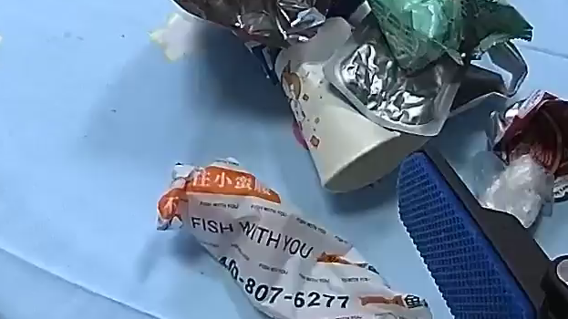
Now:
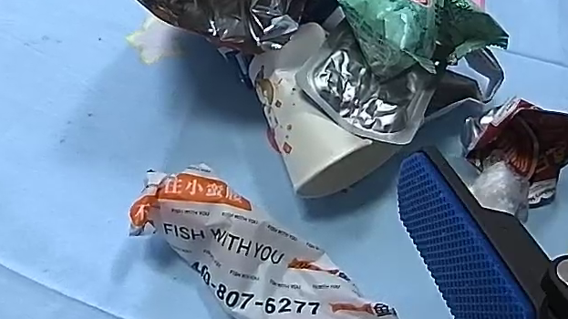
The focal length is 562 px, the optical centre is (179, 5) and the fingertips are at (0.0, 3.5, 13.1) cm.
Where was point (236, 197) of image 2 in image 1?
[265, 189]
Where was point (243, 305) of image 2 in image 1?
[272, 299]
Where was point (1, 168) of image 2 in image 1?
[19, 164]
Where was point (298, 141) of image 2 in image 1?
[326, 134]
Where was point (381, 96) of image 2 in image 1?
[408, 88]
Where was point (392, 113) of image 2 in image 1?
[419, 105]
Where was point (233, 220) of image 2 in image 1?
[262, 212]
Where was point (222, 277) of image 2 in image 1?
[251, 271]
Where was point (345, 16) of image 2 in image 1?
[372, 10]
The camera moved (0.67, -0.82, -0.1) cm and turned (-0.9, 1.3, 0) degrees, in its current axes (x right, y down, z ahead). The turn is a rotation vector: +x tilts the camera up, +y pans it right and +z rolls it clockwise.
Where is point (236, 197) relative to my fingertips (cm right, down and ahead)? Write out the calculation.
Same point in image 1: (265, 189)
Lens distortion: small
Without the rotation = (265, 189) rotated by (0.9, -1.3, 0) degrees = (252, 179)
Parallax in y = 179 - 197 = -18 px
Pixels from centre = 179 - 5 = 174 px
Depth = (focal length * move down - pixels from centre * move ahead) / parallax = (562 * (-0.82) - 174 * (-0.1)) / (-18) = (-460.84 - (-17.4)) / (-18) = -443.44 / (-18) = 24.6 cm
Right of the camera ~ 2.6 cm
Down from the camera ~ 8.8 cm
From the fingertips = (right, down, depth) - fingertips = (2.6, 8.8, 24.6) - (0.0, 3.5, 13.1) = (2.6, 5.3, 11.5) cm
Between the fingers? no
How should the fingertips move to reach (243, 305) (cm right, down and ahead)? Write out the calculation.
Same point in image 1: (272, 299)
Lens distortion: too large to triangulate
Estimated depth ~ 22.3 cm
Right of the camera ~ 2.9 cm
Down from the camera ~ 13.4 cm
From the fingertips = (right, down, depth) - fingertips = (2.9, 13.4, 22.3) - (0.0, 3.5, 13.1) = (2.9, 9.9, 9.2) cm
Between the fingers? no
